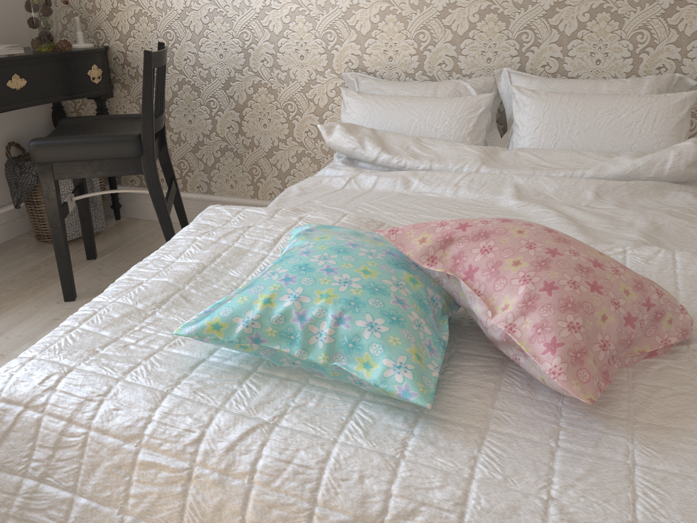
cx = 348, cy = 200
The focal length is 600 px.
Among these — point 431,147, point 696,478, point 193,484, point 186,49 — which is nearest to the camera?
point 696,478

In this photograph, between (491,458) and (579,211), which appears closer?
(491,458)

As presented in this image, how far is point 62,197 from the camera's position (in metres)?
2.53

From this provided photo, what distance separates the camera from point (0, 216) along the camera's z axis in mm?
2652

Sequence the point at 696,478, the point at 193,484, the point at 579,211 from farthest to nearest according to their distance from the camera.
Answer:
the point at 579,211, the point at 193,484, the point at 696,478

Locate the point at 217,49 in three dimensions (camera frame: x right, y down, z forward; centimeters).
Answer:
(-55, -64, 254)

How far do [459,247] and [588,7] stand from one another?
5.00 feet

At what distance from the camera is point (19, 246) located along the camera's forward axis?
2.63 meters

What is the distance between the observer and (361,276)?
0.85 metres

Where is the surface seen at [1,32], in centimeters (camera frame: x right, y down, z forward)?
(-149, -73, 258)

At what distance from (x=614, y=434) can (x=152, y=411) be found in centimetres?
58

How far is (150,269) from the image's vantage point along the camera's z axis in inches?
45.2

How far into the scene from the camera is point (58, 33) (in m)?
2.54

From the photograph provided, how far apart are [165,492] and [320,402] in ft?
0.70

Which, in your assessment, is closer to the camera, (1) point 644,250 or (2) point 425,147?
(1) point 644,250

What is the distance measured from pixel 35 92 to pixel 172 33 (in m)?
0.61

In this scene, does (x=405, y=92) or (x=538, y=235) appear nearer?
(x=538, y=235)

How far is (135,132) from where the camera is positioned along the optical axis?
2.12 meters

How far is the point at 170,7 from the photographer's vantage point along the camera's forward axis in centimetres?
255

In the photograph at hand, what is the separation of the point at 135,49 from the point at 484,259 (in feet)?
7.49

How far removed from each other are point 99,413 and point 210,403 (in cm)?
15

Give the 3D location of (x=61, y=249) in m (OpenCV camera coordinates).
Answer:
(-0.99, 0.17, 2.07)

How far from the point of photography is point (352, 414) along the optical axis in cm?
76
